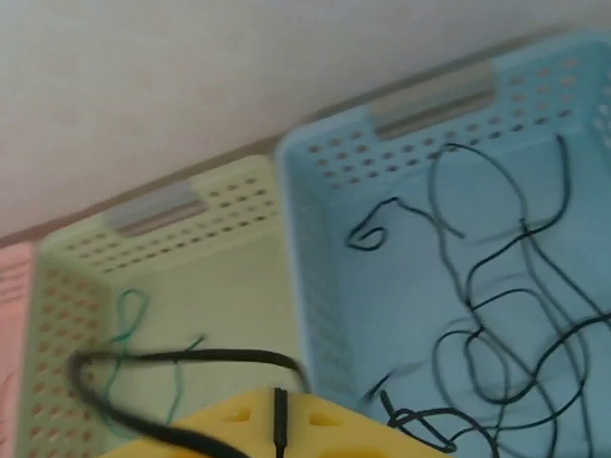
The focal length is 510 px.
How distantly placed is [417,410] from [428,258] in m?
0.10

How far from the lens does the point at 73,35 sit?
0.28m

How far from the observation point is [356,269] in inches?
14.71

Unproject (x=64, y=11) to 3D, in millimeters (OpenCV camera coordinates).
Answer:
(-130, -118, 266)

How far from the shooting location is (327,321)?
322 mm

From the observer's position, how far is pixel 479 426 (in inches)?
12.03

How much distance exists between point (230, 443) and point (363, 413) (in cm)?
27.8

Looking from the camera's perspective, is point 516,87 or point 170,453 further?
point 516,87

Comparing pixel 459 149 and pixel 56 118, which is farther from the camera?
pixel 459 149

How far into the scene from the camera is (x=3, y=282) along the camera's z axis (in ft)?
1.42

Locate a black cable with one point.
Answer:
(186, 357)

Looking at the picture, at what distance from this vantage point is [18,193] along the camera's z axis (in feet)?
1.31

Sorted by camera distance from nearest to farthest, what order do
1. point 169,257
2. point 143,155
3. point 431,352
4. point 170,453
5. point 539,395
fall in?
point 170,453, point 539,395, point 431,352, point 143,155, point 169,257

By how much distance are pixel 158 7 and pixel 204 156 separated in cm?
13.9

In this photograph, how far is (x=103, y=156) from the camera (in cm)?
37.6

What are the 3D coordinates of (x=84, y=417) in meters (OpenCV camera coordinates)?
(-0.170, 0.145, 0.385)

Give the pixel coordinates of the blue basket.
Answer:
(315, 231)

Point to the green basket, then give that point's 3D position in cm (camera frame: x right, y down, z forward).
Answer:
(212,283), at (-7.7, 4.5, 41.6)

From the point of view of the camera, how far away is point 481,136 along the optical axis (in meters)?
0.36

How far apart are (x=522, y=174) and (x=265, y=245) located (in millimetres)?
196
